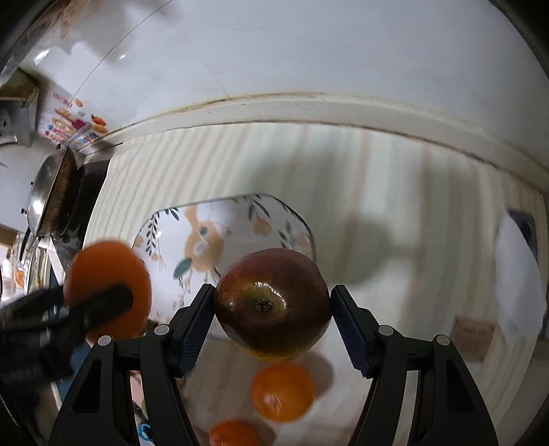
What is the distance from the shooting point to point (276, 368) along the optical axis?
6.69 inches

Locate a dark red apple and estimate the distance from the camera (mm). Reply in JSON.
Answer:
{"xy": [272, 303], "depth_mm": 87}

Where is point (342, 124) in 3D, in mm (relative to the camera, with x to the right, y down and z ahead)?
(92, -144, 245)

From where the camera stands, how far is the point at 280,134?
0.896 feet

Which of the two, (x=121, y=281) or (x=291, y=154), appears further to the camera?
(x=291, y=154)

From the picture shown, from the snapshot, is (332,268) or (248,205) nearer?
(332,268)

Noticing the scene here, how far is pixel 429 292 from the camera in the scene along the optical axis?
16.6 cm

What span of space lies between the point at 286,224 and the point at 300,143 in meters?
0.12

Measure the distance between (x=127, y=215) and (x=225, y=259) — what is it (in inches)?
10.50

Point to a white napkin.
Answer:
(517, 274)

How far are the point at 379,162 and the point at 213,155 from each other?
0.778 ft

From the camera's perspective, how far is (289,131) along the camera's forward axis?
269 mm

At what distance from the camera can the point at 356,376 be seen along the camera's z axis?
168 millimetres

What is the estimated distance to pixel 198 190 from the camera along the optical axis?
0.29 meters

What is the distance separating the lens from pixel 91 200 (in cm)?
44.8

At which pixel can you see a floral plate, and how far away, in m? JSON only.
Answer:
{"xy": [237, 219], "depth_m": 0.244}

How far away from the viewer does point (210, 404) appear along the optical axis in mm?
204

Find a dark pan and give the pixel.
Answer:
(55, 191)

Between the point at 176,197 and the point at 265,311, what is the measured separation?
28.2cm

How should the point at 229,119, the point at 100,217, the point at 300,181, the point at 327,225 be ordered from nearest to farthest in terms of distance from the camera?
the point at 327,225, the point at 300,181, the point at 229,119, the point at 100,217

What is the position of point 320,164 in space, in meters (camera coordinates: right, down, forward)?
(0.058, -0.083, 0.241)
